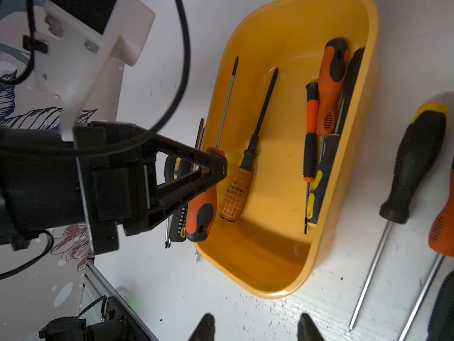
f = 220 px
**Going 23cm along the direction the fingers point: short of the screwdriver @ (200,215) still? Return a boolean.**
false

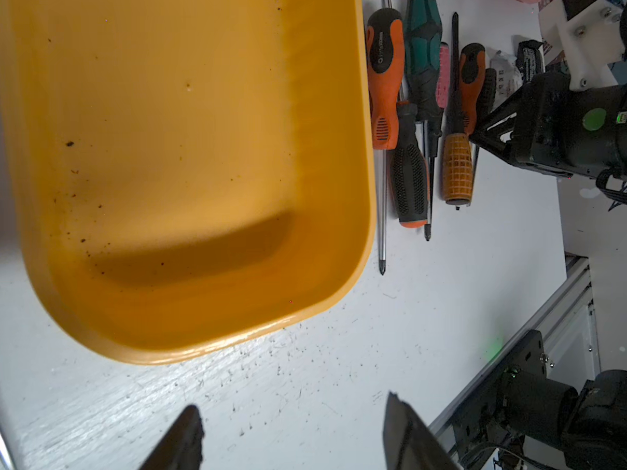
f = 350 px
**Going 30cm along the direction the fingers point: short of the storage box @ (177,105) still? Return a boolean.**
false

